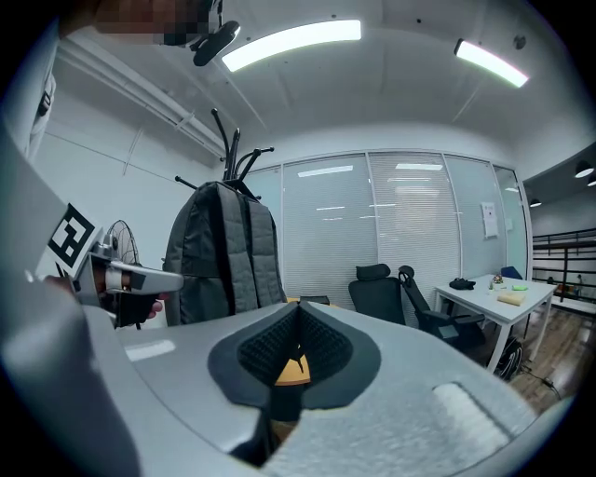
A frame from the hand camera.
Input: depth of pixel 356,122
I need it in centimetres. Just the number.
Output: 147.5
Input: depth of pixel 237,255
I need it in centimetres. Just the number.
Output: 27.6
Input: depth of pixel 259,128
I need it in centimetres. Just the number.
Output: 191.4
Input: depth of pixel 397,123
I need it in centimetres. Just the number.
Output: 132.2
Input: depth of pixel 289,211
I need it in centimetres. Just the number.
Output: 163.1
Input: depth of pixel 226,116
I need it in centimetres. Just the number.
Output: 163.3
